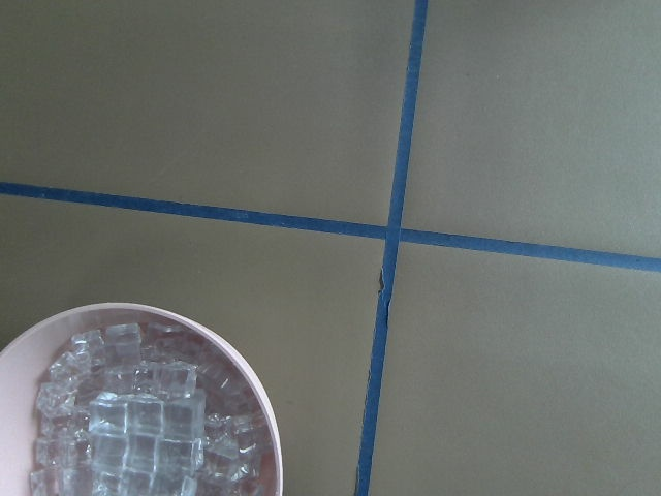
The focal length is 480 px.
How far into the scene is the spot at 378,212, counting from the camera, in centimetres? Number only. 37.8
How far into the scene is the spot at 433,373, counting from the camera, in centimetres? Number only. 36.7
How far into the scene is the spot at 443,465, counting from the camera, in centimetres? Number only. 36.3
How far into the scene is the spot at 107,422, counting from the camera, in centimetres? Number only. 32.1
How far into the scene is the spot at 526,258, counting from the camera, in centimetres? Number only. 36.8
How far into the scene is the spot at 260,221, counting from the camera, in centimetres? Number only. 38.4
